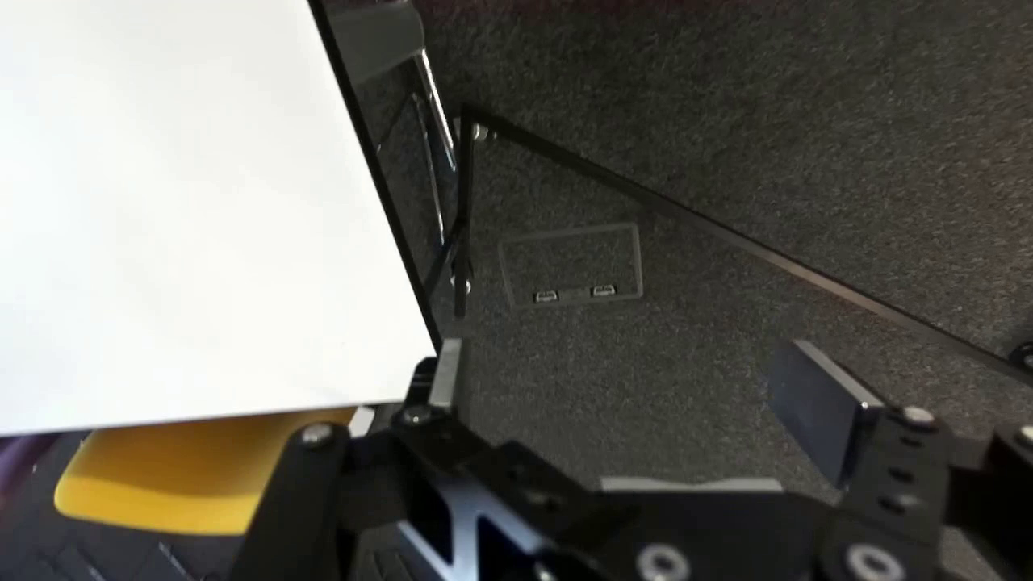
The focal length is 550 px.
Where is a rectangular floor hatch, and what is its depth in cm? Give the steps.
Pixel: (572, 261)
Opposite edges: (502, 274), (641, 259)
Size in pixels = √((641 - 502)² + (274 - 259)²) = 140 px
Physical size ≈ 34.8 cm
Depth = focal length · physical size / size in pixels = 550 · 34.8 / 140 = 136.7 cm
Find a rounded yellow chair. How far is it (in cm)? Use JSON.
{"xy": [152, 485], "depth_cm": 86.3}
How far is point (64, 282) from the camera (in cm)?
63.0
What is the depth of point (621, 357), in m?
1.513
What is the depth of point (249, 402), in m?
0.699
